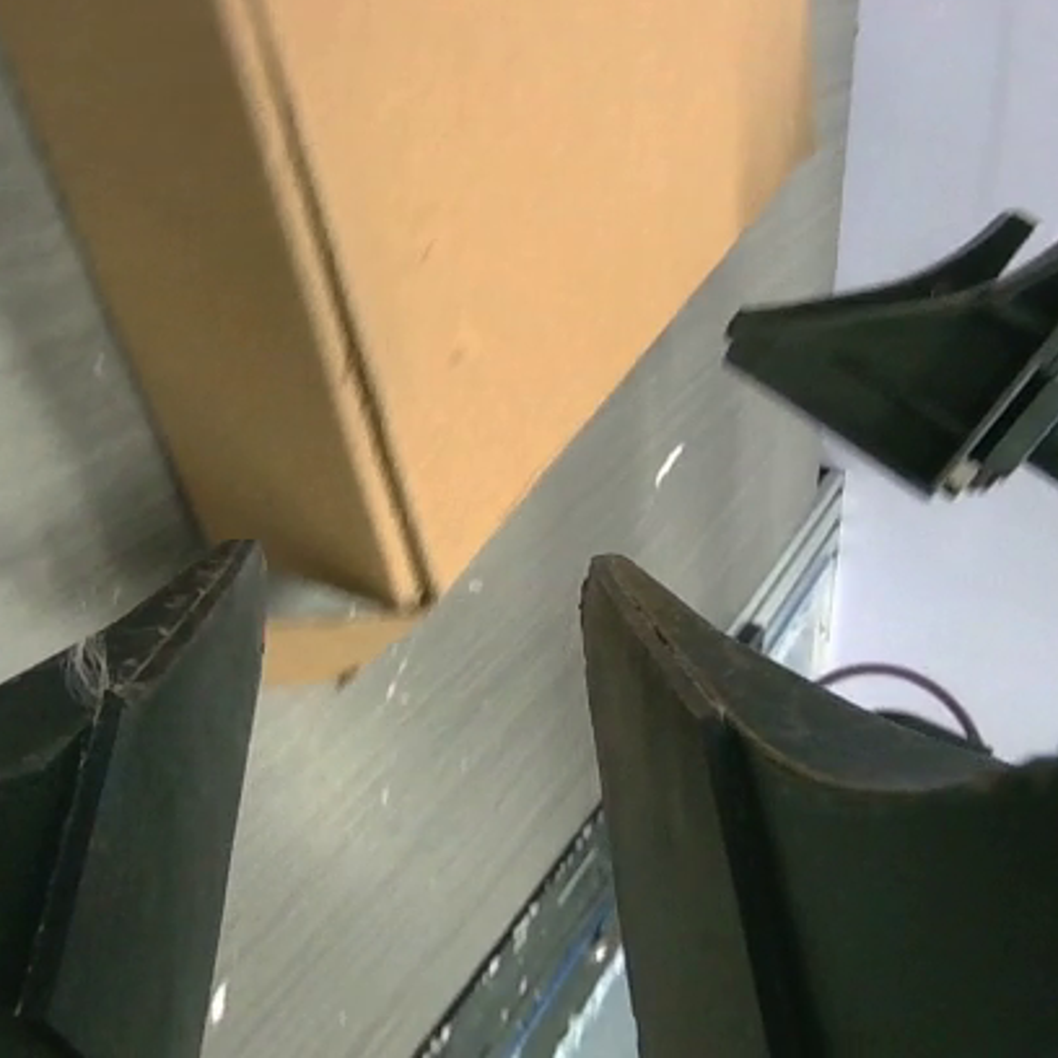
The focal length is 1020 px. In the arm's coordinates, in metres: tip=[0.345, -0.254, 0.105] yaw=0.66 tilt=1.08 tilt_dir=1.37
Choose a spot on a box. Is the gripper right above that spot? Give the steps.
Box: pixel (413, 99)
Spot straight below the gripper: (26, 449)
Error right in the picture ≈ 0.037 m
Error up in the picture ≈ 0.066 m
Picture right, in the arm's axes = (cos(yaw), sin(yaw)) = (cos(0.66), sin(0.66)) = (0.790, 0.613)
Picture up, in the arm's axes = (-sin(yaw), cos(yaw)) = (-0.613, 0.790)
Move = error right × picture right + error up × picture up = 0.037 × (0.790, 0.613) + 0.066 × (-0.613, 0.790) = (-0.011, 0.075) m
Target = tip + move = (0.345, -0.254) + (-0.011, 0.075) = (0.334, -0.179) m
Distance to move = √((-0.011)² + 0.075²) = 0.076 m
Lined up (within 0.02 m)? 0.076 ≥ 0.02, so no
